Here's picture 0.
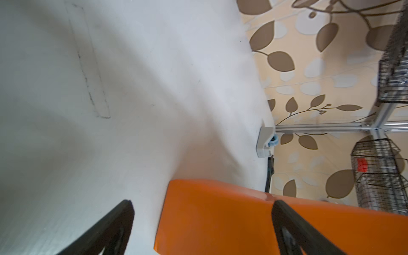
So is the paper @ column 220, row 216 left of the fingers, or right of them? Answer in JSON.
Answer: {"answer": "right"}
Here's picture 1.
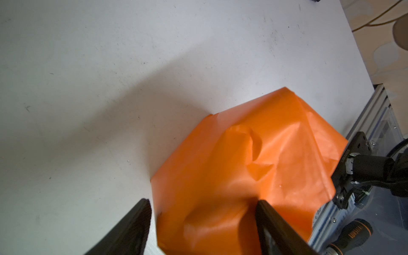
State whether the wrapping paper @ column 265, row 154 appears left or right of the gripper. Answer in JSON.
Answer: {"answer": "right"}
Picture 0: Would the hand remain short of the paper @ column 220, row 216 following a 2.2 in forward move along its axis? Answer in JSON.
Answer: {"answer": false}
